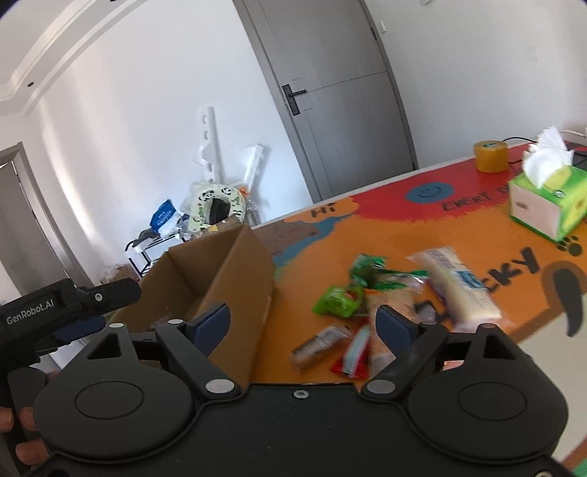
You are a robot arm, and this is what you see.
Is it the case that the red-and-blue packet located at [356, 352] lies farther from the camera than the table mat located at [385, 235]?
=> no
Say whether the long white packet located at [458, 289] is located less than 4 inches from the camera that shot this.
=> no
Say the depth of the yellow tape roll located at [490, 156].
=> 17.4 inches
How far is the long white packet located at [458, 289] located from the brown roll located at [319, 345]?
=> 5.7 inches
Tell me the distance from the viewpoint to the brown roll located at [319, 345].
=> 9.9 inches
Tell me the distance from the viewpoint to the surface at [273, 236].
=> 21.9 inches
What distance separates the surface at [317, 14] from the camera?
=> 57.2 inches
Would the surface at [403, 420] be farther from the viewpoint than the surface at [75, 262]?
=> no
